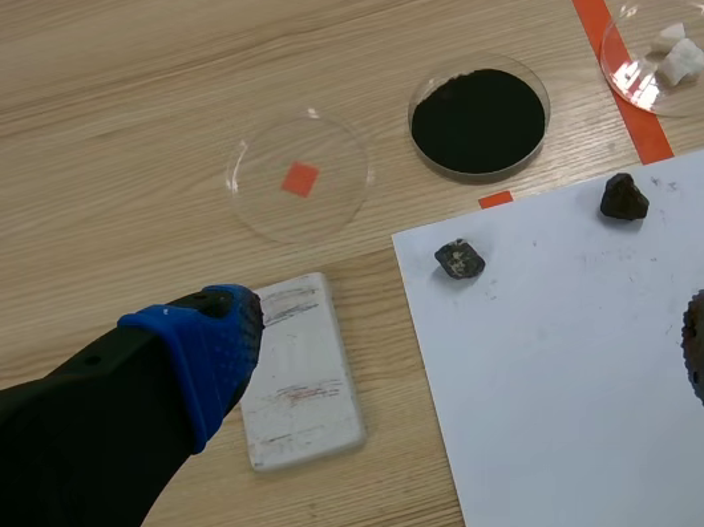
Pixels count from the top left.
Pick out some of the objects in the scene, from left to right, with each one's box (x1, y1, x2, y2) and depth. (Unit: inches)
petri dish: [226, 108, 372, 243], 13.3 in
petri dish: [408, 53, 550, 183], 12.8 in
black powder: [410, 69, 546, 174], 13.1 in
dark rock: [434, 239, 486, 280], 11.4 in
dark rock: [600, 173, 650, 220], 11.6 in
white rock: [651, 23, 687, 54], 12.8 in

